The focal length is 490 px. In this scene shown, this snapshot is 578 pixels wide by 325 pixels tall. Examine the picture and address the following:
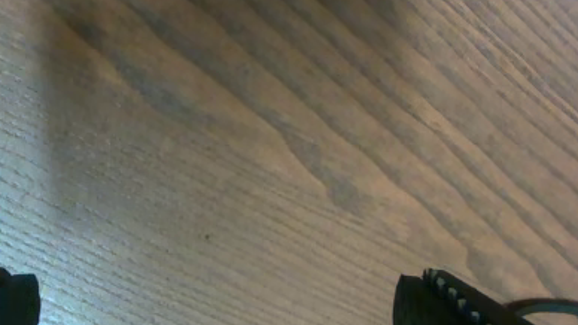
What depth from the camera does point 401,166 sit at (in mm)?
210

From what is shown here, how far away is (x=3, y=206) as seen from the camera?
147mm

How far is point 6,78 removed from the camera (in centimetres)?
14.0

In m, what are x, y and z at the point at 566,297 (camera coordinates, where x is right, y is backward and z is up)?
(0.137, -0.268, -0.067)

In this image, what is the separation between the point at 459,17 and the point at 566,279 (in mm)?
147

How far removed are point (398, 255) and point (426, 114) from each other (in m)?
0.061

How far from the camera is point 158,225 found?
0.171 m

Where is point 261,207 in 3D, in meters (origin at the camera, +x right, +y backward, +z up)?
(-0.011, -0.187, -0.017)

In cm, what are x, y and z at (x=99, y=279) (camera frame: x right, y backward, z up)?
(-6.7, -16.5, -4.1)

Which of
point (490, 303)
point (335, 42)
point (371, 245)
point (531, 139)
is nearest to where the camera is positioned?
point (490, 303)

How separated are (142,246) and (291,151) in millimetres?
65

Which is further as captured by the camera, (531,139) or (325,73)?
(531,139)

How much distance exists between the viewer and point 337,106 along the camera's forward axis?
0.631 feet

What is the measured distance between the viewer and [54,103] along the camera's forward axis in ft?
0.484

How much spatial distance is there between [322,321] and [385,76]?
0.103 meters

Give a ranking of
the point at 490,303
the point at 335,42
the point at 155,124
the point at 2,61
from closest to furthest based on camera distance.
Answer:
the point at 490,303 < the point at 2,61 < the point at 155,124 < the point at 335,42

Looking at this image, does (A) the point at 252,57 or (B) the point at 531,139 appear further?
(B) the point at 531,139

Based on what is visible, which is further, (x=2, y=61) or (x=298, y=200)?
(x=298, y=200)

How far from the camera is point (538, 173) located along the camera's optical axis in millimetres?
244

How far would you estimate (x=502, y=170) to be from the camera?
0.769 feet

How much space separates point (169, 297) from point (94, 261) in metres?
0.031

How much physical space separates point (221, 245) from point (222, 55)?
70 mm

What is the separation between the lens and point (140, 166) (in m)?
0.164
